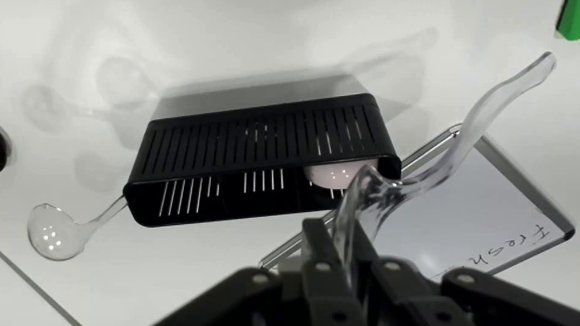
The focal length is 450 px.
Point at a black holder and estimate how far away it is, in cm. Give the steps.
Location: (222, 161)
Opposite edges: (129, 178), (392, 145)
Size in pixels = sqrt((392 - 129)^2 + (178 - 145)^2) = 265 px
True size ≈ 23.7 cm
Depth = focal length * true size / size in pixels = 450 * 23.7 / 265 = 40.2 cm
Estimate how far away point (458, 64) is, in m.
0.453
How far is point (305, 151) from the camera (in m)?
0.399
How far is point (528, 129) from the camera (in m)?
0.506
